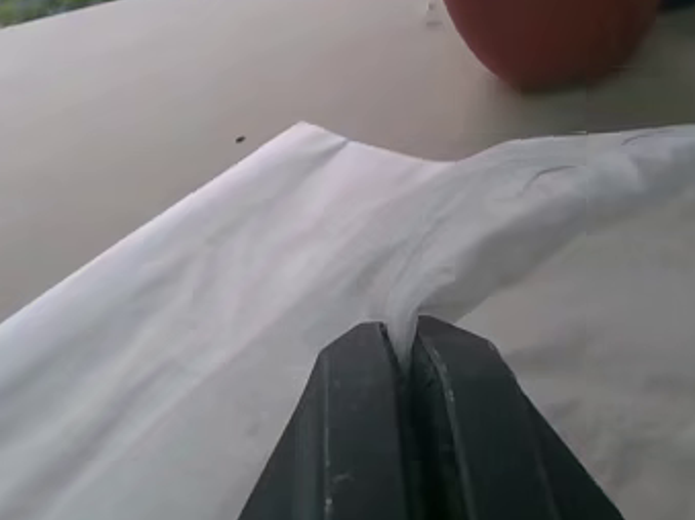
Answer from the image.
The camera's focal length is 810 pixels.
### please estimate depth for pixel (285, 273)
The camera is 10.3 inches from pixel (285, 273).

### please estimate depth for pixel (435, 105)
The camera is 14.1 inches from pixel (435, 105).

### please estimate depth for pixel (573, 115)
The camera is 13.1 inches from pixel (573, 115).

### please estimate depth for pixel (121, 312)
The camera is 10.2 inches from pixel (121, 312).

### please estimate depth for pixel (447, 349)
The camera is 3.3 inches from pixel (447, 349).

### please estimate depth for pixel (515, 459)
The camera is 2.7 inches from pixel (515, 459).

